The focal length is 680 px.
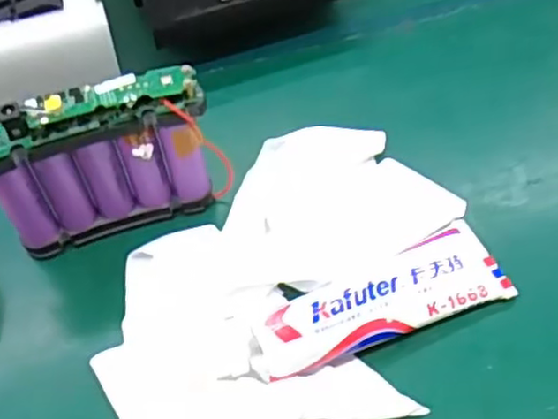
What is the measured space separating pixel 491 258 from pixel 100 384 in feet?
0.677

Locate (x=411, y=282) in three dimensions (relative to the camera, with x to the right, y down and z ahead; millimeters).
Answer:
(65, 36, 334)

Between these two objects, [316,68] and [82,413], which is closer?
[82,413]

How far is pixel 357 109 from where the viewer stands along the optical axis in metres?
0.461

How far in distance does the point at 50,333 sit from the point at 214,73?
0.672 feet

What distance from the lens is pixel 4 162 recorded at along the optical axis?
32.5 cm

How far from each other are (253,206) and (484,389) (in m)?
0.156

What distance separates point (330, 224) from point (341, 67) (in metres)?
0.143

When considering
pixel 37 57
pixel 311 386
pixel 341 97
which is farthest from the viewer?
pixel 341 97

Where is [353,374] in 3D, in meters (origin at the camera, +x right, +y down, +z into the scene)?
(0.035, 0.078, 0.324)

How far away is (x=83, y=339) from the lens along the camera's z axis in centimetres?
35.6

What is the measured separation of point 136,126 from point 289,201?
0.097 meters

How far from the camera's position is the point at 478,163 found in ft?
1.332

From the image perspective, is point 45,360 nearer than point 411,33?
Yes

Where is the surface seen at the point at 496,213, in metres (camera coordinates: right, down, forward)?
(0.121, 0.002, 0.378)

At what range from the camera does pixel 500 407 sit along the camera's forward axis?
31.0cm

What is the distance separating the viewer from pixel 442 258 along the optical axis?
0.342 metres

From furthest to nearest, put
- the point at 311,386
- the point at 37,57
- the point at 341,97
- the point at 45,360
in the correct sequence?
the point at 341,97
the point at 37,57
the point at 45,360
the point at 311,386

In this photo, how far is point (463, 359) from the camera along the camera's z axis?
328 mm

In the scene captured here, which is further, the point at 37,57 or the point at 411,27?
the point at 411,27

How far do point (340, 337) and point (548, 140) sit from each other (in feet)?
0.641

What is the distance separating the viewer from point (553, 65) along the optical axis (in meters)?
0.451

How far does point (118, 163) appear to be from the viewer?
35.8cm
